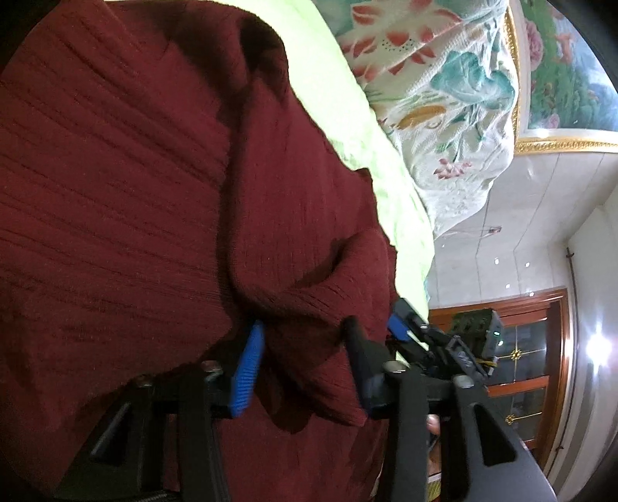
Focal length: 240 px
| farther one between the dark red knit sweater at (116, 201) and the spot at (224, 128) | the spot at (224, 128) |
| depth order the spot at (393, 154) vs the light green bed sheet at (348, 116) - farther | the spot at (393, 154) |
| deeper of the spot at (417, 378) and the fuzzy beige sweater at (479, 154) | not in this picture |
